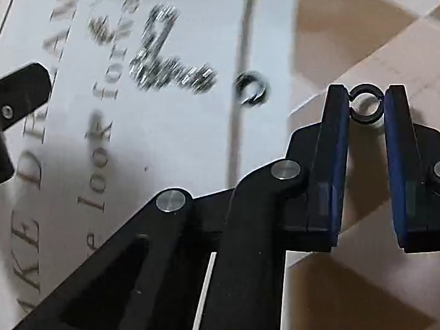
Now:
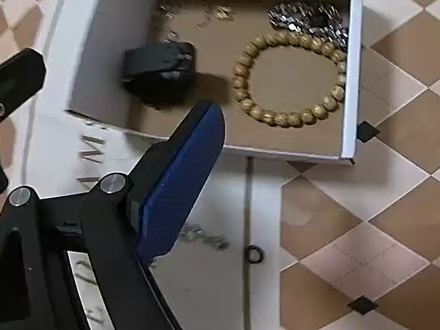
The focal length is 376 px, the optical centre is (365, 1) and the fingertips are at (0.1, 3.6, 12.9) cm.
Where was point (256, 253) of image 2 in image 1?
[255, 87]
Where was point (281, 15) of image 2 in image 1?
out of view
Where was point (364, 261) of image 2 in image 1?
[424, 81]
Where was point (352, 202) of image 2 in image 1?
out of view
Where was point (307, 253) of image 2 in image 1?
[333, 75]
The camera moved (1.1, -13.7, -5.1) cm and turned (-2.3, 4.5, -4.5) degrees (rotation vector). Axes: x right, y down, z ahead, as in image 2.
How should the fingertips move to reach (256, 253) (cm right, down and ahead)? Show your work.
Same point in image 1: (255, 87)
Lens distortion: too large to triangulate
Estimated depth ≈ 19.5 cm
Right of the camera ≈ -7.1 cm
Down from the camera ≈ 16.3 cm
Offset = (right, down, depth) - fingertips = (-7.1, 16.3, 19.5) - (0.1, 3.6, 12.9) = (-7.2, 12.7, 6.6) cm
Between the fingers? no
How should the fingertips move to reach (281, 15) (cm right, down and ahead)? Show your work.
Same point in image 1: out of view, so can't triangulate
Estimated depth ≈ 26.9 cm
Right of the camera ≈ -6.2 cm
Down from the camera ≈ 1.0 cm
Offset = (right, down, depth) - fingertips = (-6.2, 1.0, 26.9) - (0.1, 3.6, 12.9) = (-6.3, -2.6, 14.0) cm
Between the fingers? no
